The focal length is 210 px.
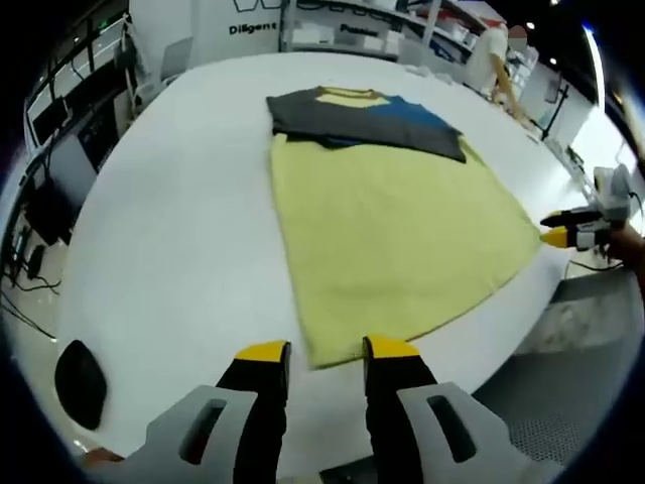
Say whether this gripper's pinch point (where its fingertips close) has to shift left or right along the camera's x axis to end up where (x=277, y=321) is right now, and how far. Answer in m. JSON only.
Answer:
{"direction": "left", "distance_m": 0.030}

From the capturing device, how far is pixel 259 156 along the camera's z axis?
0.707 ft

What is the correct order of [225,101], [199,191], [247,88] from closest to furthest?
[199,191]
[225,101]
[247,88]

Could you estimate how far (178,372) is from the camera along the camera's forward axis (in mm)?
98

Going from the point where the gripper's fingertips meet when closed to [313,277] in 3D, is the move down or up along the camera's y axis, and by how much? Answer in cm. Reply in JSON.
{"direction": "up", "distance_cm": 2.5}

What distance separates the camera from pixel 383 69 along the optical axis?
62.6 cm

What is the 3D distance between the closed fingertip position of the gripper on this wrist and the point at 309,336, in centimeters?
1.3

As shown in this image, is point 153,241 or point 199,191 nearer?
point 153,241

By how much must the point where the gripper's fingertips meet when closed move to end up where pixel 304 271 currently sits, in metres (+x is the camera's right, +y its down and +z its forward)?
(-0.013, -0.029, 0.026)

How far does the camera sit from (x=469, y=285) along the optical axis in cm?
15.8

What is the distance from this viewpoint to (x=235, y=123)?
256 mm

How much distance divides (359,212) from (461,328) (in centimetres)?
13.3

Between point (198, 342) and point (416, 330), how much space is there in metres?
0.152

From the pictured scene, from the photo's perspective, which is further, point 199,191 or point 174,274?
point 199,191

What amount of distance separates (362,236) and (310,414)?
13.7 centimetres

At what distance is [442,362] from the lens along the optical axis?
0.402 feet

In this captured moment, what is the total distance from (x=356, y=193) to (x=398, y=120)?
204 mm

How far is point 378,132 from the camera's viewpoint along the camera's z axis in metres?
0.260

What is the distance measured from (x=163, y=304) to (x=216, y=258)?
0.057 meters

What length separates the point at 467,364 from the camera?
121 mm

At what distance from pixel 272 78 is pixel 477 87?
5.341 ft

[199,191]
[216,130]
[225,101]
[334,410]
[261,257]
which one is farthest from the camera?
[225,101]

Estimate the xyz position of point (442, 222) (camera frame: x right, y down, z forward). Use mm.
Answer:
(116, -19, 193)

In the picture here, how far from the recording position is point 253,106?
0.293 metres

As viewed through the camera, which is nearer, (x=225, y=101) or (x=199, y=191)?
(x=199, y=191)

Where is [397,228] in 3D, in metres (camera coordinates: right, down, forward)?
(0.062, -0.012, 0.181)

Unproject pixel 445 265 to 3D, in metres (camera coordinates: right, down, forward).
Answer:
(0.104, 0.021, 0.166)
